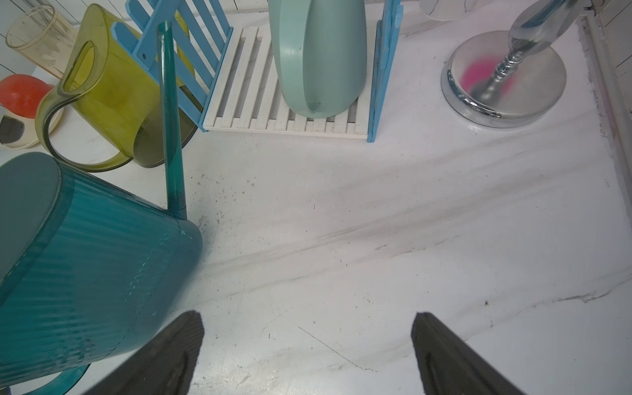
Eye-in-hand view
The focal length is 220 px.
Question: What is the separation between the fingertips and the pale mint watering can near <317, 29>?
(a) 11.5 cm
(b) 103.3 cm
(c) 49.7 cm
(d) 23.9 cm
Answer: (d)

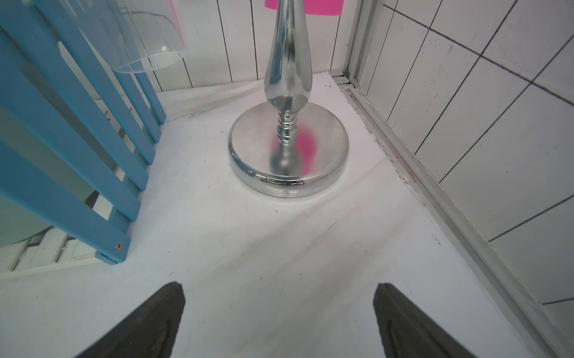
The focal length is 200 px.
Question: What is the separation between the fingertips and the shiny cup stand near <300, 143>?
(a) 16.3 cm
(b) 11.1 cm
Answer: (a)

